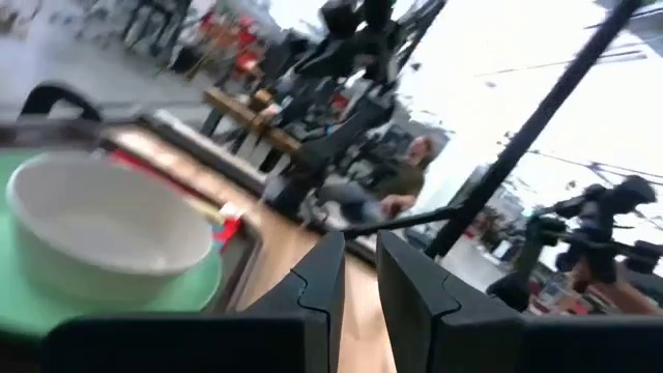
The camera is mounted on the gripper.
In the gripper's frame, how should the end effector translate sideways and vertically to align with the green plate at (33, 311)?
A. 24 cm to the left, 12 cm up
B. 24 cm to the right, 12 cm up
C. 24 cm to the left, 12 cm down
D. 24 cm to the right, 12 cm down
C
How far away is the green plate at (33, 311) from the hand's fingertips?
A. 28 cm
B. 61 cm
A
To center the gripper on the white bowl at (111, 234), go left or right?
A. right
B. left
B
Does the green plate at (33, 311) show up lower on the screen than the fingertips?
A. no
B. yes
B
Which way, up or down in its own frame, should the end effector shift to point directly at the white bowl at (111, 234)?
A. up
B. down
B
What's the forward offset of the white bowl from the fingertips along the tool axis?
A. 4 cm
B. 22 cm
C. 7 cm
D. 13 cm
B
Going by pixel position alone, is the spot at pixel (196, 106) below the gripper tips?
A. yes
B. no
B
